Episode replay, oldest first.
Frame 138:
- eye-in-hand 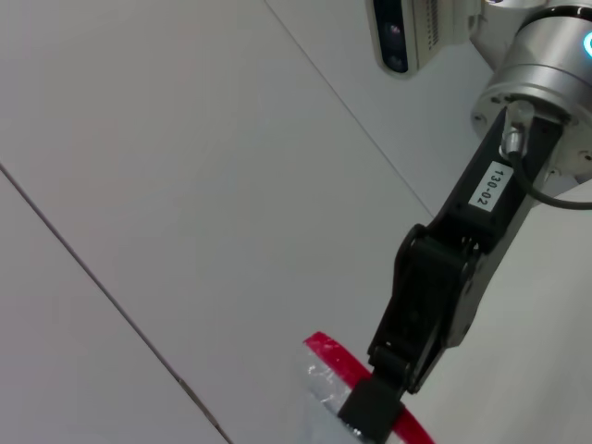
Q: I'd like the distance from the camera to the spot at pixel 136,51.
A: Approximately 491 millimetres.
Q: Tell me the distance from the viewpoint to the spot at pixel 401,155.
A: Approximately 573 millimetres.
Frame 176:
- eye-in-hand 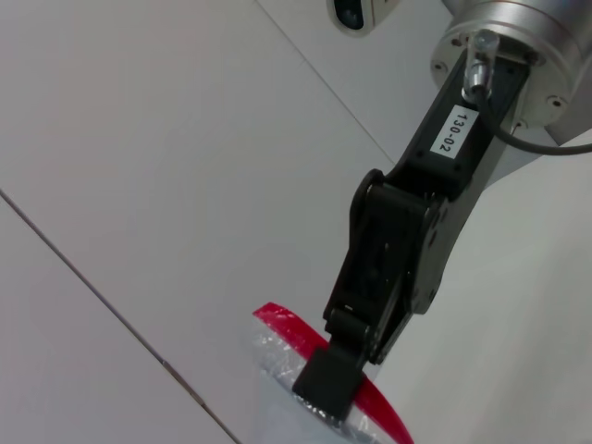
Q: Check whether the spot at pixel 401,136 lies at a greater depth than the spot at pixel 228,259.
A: Yes.
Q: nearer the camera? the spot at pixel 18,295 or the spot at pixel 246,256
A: The spot at pixel 18,295.
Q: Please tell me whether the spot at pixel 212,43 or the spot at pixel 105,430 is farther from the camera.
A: The spot at pixel 212,43.
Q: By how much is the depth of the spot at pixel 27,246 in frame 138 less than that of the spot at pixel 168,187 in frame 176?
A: 60 millimetres.
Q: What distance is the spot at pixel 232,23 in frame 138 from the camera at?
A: Approximately 549 millimetres.
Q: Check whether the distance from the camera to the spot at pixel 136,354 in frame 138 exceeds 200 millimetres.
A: Yes.
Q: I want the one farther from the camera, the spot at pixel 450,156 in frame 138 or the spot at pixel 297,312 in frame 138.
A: The spot at pixel 450,156 in frame 138.
